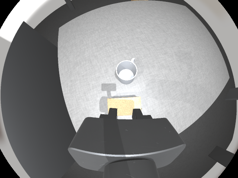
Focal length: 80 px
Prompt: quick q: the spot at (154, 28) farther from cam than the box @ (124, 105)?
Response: yes

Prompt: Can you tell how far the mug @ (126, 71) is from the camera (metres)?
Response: roughly 0.396 metres

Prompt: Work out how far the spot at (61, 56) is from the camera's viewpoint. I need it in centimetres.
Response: roughly 44.0 centimetres

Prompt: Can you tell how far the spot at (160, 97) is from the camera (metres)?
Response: roughly 0.376 metres

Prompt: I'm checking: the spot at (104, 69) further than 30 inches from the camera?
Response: no

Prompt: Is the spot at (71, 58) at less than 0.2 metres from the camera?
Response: no

